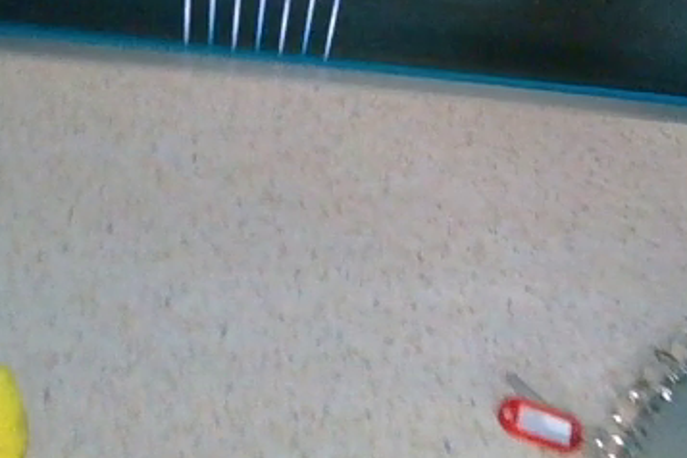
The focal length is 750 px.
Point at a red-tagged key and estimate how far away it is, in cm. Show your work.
Position in the image: (528, 420)
Edges: (500, 411), (582, 438)
Apparent size = sqrt((582 - 500)^2 + (438 - 411)^2) = 86 px
Actual size ≈ 4.9 cm
Depth = focal length * actual size / apparent size = 750 * 4.9 / 86 = 42.7 cm
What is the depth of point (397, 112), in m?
0.569
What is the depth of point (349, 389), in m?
0.415
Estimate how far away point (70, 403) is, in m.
0.381
